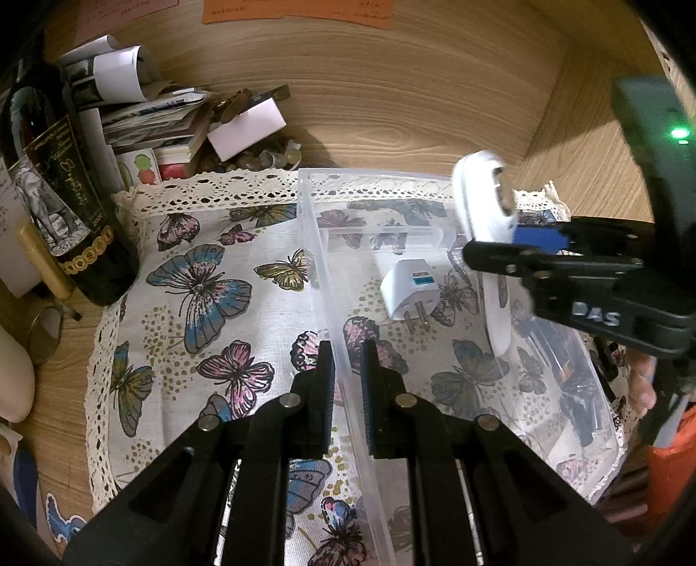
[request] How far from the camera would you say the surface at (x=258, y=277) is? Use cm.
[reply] about 20.3 centimetres
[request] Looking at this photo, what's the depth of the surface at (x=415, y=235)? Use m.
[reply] about 0.261 metres
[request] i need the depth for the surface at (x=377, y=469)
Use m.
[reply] about 0.133 metres
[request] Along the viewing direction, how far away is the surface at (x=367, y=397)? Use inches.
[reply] about 3.3 inches
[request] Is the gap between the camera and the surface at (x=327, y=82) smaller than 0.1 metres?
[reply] no
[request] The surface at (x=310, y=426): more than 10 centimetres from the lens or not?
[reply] no
